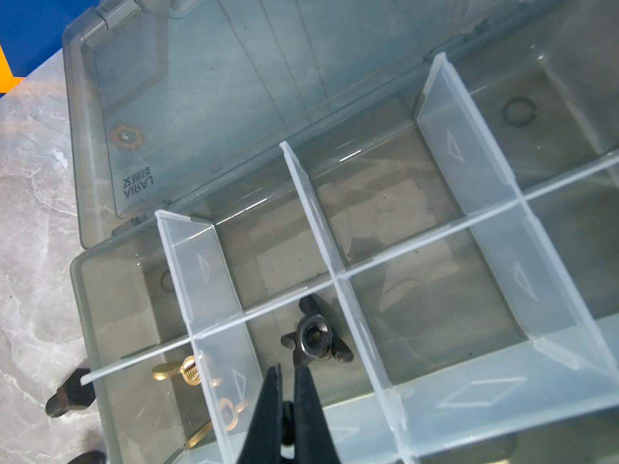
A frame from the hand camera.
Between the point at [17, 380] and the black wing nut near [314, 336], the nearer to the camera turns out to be the black wing nut near [314, 336].
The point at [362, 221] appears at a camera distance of 6.7 in.
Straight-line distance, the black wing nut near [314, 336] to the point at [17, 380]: 10.6 in.
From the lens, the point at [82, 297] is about 6.1 in away.
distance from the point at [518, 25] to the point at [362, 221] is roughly 4.3 in
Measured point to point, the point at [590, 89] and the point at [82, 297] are 11.6 in apart.
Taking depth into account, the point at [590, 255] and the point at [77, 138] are 13.2 in apart.
